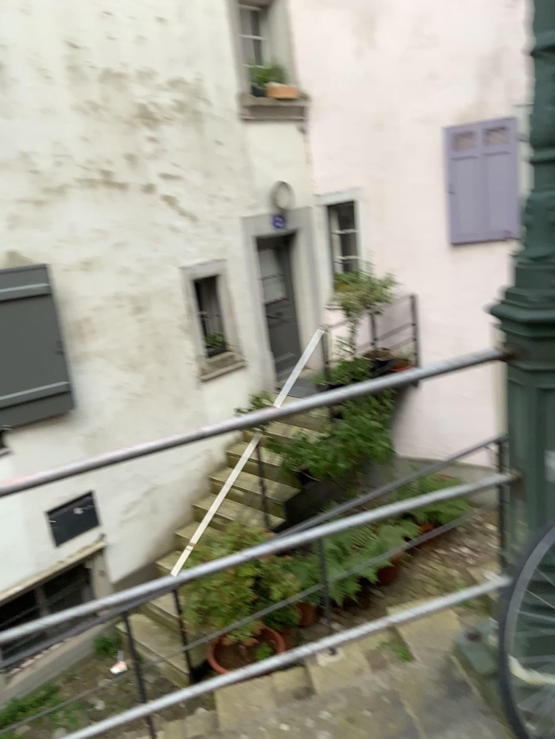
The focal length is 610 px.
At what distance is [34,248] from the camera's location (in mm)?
4875

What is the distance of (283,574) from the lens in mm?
4496

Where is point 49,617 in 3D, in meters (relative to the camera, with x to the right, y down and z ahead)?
(-0.49, 0.53, 1.31)

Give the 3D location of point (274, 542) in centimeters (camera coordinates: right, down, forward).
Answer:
(-1, 47, 163)

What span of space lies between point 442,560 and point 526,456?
276cm

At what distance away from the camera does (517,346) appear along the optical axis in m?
1.36

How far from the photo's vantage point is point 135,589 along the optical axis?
1.44 metres

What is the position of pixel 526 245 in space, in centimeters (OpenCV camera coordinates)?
(54, -27, 134)

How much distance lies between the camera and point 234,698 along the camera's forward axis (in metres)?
3.35

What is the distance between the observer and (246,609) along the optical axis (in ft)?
13.8

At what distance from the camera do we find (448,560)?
392 centimetres

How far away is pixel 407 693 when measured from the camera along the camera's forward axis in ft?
5.54

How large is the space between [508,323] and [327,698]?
1.16 metres

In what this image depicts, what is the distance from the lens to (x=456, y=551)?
4.06 metres

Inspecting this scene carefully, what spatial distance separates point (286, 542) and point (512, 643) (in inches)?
26.6
